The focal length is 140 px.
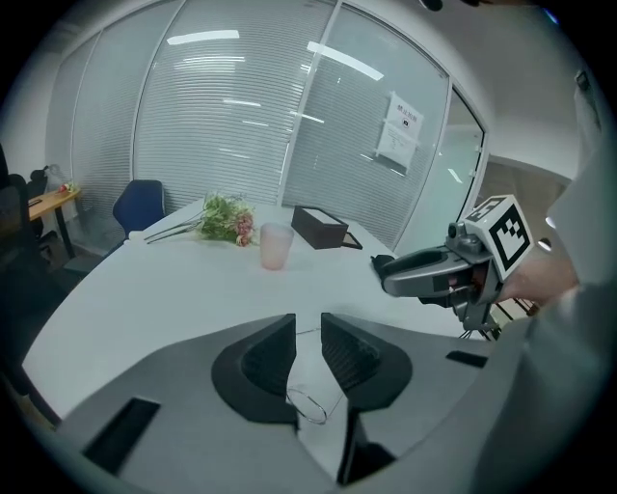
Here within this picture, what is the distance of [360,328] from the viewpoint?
2.95 inches

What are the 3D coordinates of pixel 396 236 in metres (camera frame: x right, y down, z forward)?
(0.817, -0.067, 1.212)

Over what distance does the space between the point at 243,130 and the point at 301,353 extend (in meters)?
0.99

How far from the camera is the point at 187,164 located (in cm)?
66.3

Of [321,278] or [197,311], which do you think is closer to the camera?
[197,311]

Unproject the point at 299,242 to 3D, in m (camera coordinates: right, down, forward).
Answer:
(-0.029, -0.005, 0.509)

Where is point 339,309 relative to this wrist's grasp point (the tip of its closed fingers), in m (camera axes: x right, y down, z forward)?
(0.059, 0.082, 0.175)

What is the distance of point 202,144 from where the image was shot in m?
0.63

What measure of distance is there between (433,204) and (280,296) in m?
1.65

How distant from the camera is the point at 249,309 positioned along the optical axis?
9.13 inches

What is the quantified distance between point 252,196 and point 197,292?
0.74 meters

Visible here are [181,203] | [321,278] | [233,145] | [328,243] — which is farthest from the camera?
[181,203]

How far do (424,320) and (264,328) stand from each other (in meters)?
0.42

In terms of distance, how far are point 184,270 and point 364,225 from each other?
1115 mm

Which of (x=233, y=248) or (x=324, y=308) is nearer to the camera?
(x=324, y=308)

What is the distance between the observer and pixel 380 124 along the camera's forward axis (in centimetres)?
75.2

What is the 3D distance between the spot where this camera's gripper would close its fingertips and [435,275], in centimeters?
13.0

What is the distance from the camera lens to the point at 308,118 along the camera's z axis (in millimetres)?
687

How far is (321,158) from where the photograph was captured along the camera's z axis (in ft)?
2.67

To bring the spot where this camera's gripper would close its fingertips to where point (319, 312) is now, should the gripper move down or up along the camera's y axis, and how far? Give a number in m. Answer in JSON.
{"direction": "down", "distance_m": 0.079}

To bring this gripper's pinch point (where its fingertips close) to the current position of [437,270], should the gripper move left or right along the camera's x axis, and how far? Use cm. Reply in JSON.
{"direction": "right", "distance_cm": 13.1}

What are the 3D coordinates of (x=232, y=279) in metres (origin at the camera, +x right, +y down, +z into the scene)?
(-0.157, 0.074, 0.281)

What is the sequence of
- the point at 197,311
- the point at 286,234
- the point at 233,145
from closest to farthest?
1. the point at 197,311
2. the point at 286,234
3. the point at 233,145

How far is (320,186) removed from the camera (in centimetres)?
89.6

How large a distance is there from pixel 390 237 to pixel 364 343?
1357mm

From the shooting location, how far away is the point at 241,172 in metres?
0.76

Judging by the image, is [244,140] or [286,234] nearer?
[286,234]
